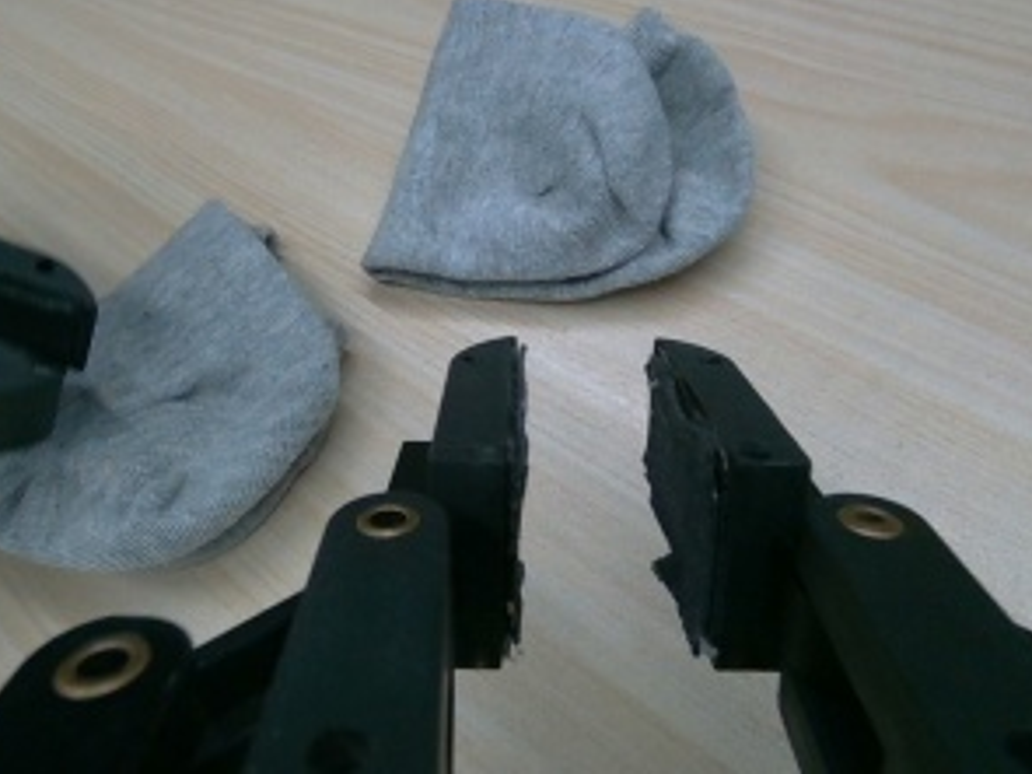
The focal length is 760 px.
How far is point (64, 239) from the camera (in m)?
0.215
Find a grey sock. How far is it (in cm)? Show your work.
Location: (173, 453)
Endpoints: (40, 563), (296, 289)
Apparent size = sqrt((296 - 40)^2 + (563 - 289)^2) = 375 px
Real size ≈ 7.5 cm
Distance = focal length * real size / apparent size = 760 * 7.5 / 375 = 15.2 cm
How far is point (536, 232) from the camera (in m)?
0.168
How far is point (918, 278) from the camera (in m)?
0.166
